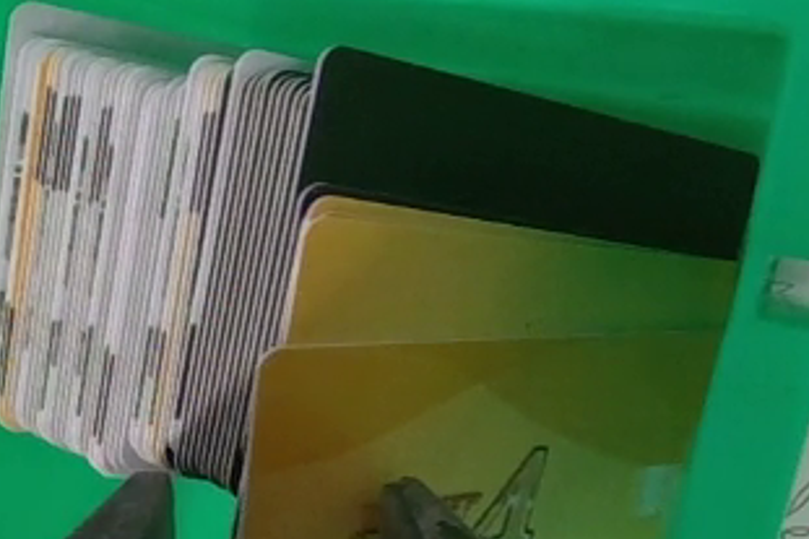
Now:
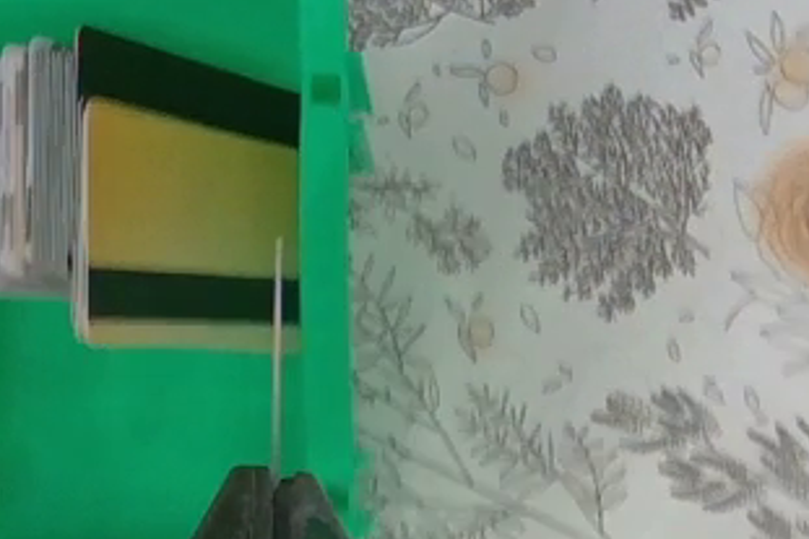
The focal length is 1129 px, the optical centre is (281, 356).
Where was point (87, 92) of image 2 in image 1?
[315, 179]
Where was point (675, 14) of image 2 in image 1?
out of view
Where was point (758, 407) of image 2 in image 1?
out of view
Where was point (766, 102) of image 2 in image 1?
out of view
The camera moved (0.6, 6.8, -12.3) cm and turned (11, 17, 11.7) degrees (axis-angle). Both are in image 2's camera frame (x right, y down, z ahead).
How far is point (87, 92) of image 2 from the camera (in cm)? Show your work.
Same point in image 1: (315, 179)
Lens distortion: small
With the camera's turn undone = (315, 179) rotated by (-11, -17, -11.7) degrees = (-40, 427)
Parallax in y = 427 - 92 = 335 px
Pixels from centre = 427 - 356 = 71 px
Depth = (focal length × move down - pixels from centre × move ahead) / parallax = (1129 × 6.8 - 71 × (-12.3)) / 335 = (7677.2 - (-873.3)) / 335 = 8550.5 / 335 = 25.5 cm
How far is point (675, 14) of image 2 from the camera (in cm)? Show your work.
Same point in image 1: out of view, so can't triangulate
Depth by eye ≈ 31.4 cm
